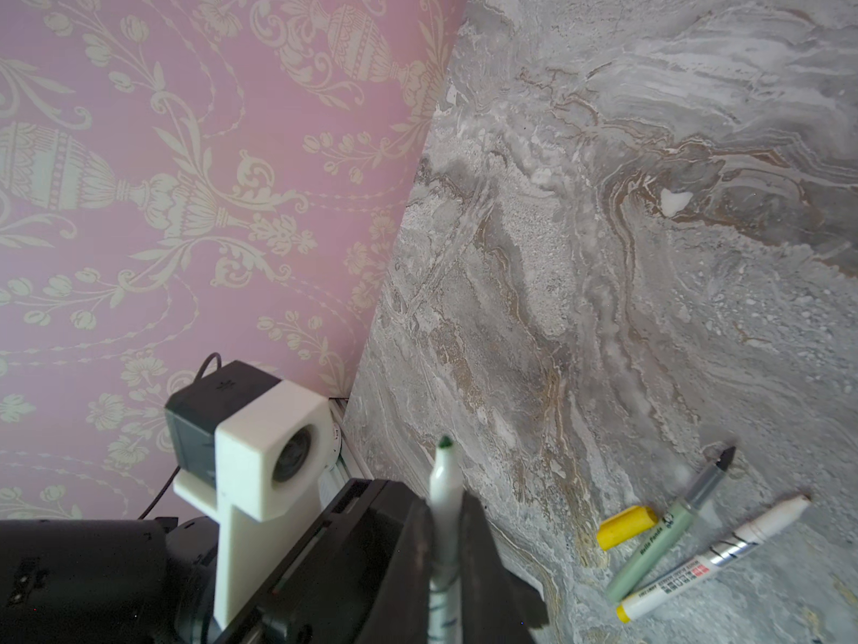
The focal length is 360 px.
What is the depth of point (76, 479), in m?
0.493
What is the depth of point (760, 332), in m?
0.208
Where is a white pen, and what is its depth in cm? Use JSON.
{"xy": [759, 530], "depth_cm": 18.8}
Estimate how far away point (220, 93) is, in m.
0.455
